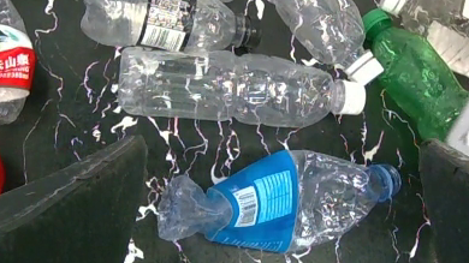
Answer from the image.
Should the gripper head left in the camera's view if it wants to get sideways closer to the green bottle seen at 417,77? no
Which arrow key, right or left, moves a cursor on this image from the green bottle seen at 417,77 toward the blue-labelled bottle seen at 297,199? left
